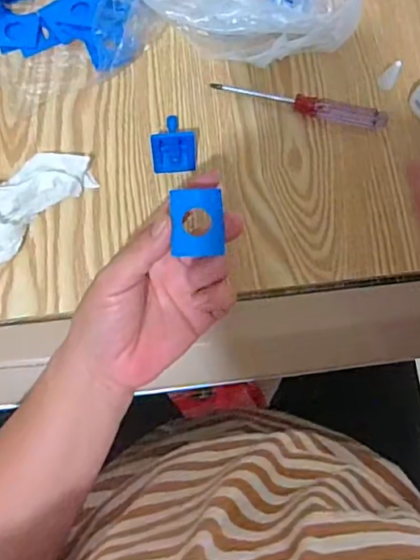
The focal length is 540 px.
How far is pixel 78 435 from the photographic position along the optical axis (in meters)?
0.347

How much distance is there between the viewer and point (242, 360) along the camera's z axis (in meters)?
0.491

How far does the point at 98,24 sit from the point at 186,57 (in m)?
0.082

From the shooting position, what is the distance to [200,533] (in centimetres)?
30.3

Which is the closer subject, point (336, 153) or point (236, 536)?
point (236, 536)

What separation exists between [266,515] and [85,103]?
13.25 inches

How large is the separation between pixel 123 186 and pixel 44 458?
206 millimetres

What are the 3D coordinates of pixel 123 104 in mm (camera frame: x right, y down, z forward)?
(-76, -153, 449)

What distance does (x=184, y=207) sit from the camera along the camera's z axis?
0.321 meters

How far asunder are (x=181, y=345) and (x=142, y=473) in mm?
121

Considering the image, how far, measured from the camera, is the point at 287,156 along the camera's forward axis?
449 millimetres

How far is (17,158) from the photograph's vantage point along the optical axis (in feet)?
1.445

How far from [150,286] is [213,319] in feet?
0.155

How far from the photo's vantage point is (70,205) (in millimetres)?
435

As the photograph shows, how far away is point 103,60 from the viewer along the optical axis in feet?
1.442

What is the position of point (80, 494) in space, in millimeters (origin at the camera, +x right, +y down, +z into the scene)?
(-79, 125, 356)

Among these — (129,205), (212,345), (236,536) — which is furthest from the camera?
(212,345)

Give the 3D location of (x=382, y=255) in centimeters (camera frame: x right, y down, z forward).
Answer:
(13.9, -2.3, 44.0)

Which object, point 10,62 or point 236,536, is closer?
point 236,536

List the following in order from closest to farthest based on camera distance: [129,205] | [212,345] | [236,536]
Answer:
[236,536] < [129,205] < [212,345]

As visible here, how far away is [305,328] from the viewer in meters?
0.489

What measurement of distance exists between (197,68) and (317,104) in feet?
0.365
